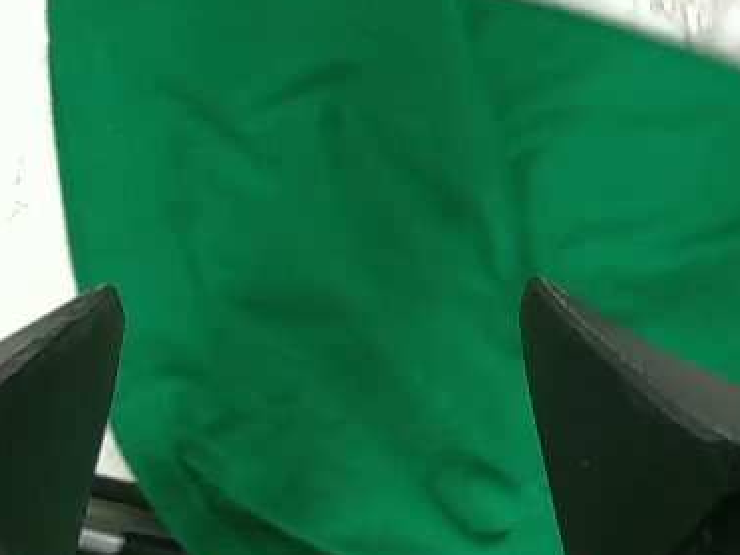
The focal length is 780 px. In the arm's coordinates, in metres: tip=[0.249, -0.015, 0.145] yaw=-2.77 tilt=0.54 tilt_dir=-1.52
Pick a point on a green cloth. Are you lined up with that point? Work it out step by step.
Green cloth: pixel (329, 152)
Spot straight below the gripper: (246, 120)
Error right in the image ≈ 0.029 m
Error up in the image ≈ -0.013 m
Image right, in the arm's axes = (cos(yaw), sin(yaw)) = (cos(-2.77), sin(-2.77)) = (-0.932, -0.363)
Image up, in the arm's axes = (-sin(yaw), cos(yaw)) = (0.363, -0.932)
Move = error right * image right + error up * image up = 0.029 * (-0.932, -0.363) + (-0.013) * (0.363, -0.932) = (-0.032, 0.002) m
Target = tip + move = (0.249, -0.015) + (-0.032, 0.002) = (0.217, -0.013) m
Length of the move = sqrt((-0.032)^2 + 0.002^2) = 0.032 m
Lined up (within 0.02 m)? 0.032 >= 0.02, so no
